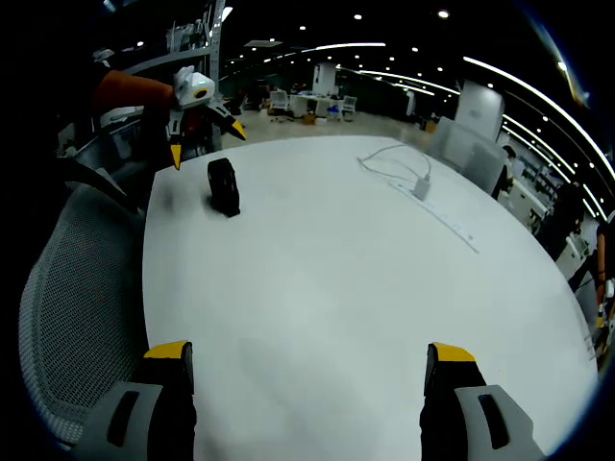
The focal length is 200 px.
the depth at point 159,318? 0.189 meters
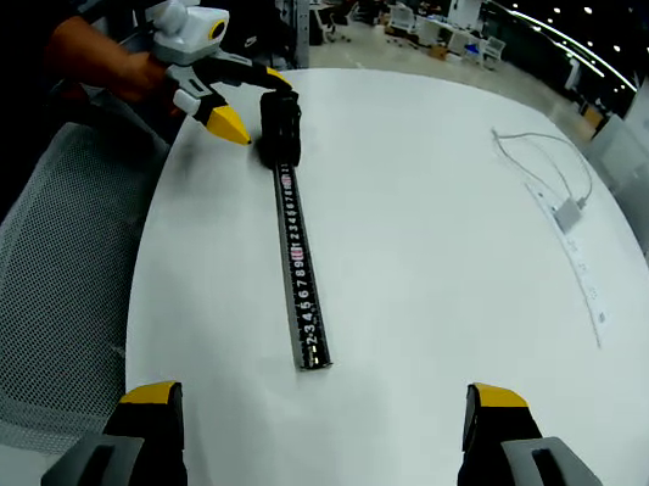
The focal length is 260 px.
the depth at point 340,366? 0.186 meters
